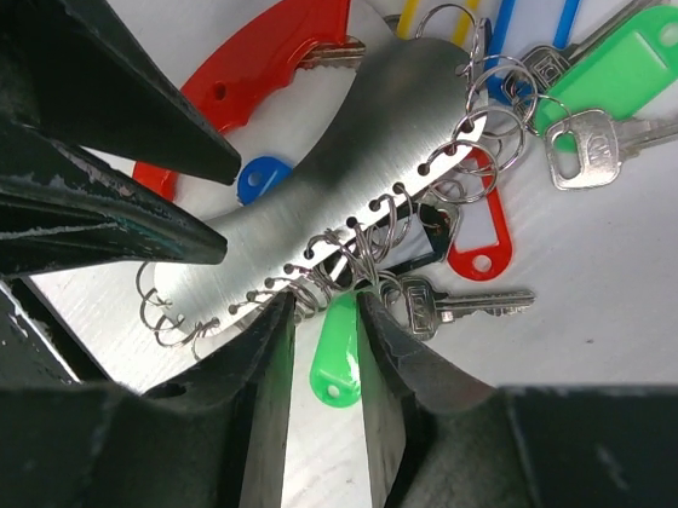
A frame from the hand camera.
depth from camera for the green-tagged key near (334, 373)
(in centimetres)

18.5 centimetres, roughly.

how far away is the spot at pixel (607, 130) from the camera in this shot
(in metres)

0.144 metres from the camera.

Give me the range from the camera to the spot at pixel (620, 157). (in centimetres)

It's about 14.5 centimetres away.

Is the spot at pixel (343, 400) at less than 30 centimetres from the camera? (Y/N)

Y

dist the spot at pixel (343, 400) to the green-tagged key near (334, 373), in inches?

Around 0.5 inches, point to point.

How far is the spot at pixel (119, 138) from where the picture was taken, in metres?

It's 0.137 metres away.

